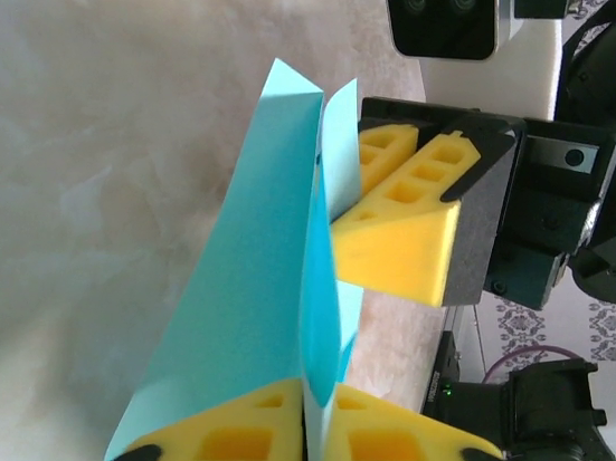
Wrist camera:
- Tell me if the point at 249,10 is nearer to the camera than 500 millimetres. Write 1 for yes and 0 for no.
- 1
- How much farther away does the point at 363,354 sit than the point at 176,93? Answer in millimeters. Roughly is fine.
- The point at 363,354 sits 135 millimetres further back.
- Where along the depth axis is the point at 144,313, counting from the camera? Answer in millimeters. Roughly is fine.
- That's 141 millimetres.
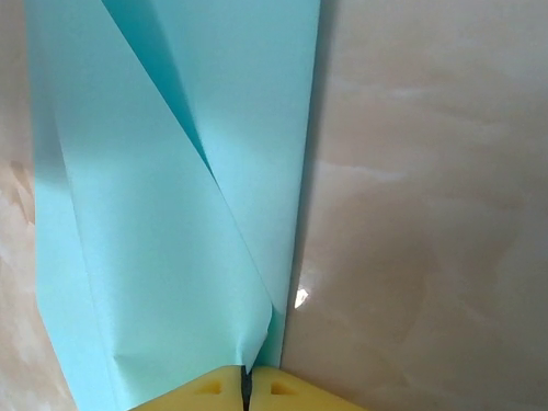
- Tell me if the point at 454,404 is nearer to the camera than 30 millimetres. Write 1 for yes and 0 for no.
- 0
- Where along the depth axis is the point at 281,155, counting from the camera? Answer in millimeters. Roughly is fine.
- That's 78 millimetres.
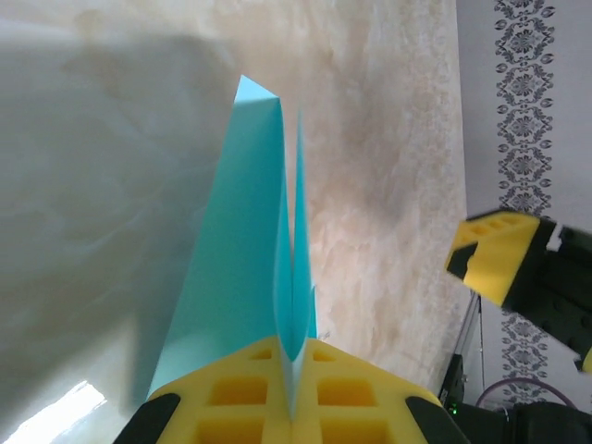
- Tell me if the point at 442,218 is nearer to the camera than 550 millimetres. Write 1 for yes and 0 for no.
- 1
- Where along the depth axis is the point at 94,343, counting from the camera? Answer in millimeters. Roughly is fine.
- That's 98 millimetres.
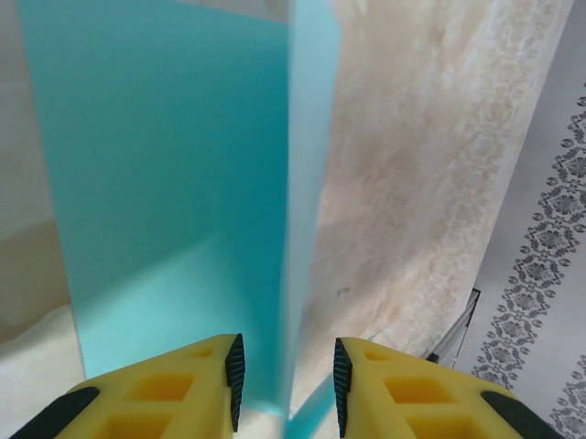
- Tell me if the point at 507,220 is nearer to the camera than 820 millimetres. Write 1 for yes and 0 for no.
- 1
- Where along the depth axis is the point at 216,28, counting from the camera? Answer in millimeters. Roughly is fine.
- That's 97 millimetres.
